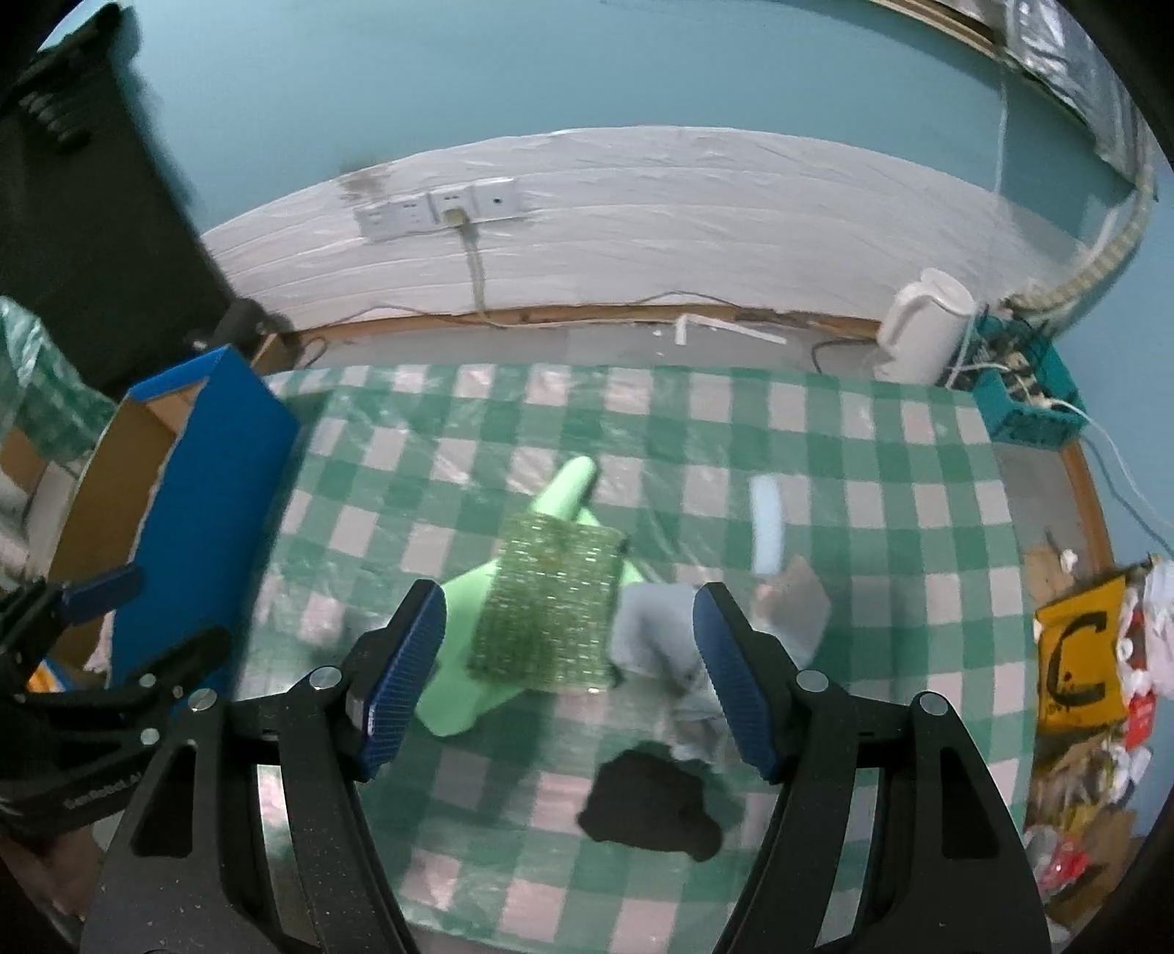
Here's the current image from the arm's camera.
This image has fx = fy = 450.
The span of the glittery green sponge from edge to edge is 7.1 cm.
The z-distance from the camera to the blue cardboard box is 22.5 cm.
